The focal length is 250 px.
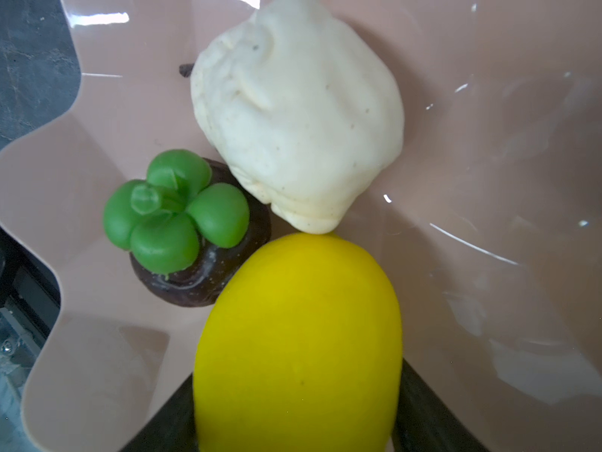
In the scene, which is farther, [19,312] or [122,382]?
[19,312]

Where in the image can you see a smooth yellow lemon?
(296, 332)

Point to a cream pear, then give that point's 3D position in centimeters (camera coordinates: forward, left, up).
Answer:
(296, 117), at (6.9, 0.1, 2.8)

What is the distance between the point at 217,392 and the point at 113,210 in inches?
2.57

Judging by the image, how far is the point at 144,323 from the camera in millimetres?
130

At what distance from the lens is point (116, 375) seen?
0.386 ft

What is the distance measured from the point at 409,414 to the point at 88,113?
0.567 ft

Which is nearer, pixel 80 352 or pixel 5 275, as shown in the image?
pixel 80 352

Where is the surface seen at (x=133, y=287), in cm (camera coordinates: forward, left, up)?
(13.0, 8.6, -3.0)

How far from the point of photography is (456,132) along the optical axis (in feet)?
0.303

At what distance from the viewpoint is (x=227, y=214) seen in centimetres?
8.4

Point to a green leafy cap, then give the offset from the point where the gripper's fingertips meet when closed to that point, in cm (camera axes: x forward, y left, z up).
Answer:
(175, 219), offset (-1.0, 4.1, 5.2)

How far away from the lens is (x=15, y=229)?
110 millimetres

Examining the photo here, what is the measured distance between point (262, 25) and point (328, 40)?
0.019 metres

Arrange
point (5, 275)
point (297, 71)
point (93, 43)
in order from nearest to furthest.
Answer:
point (297, 71) < point (93, 43) < point (5, 275)

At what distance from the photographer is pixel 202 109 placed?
3.34 inches

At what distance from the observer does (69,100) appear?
0.629 ft

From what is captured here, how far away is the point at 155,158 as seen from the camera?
0.088m

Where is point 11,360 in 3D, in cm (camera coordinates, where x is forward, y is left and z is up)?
(20.7, 23.7, -10.3)

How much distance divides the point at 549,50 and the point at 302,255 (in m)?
0.090
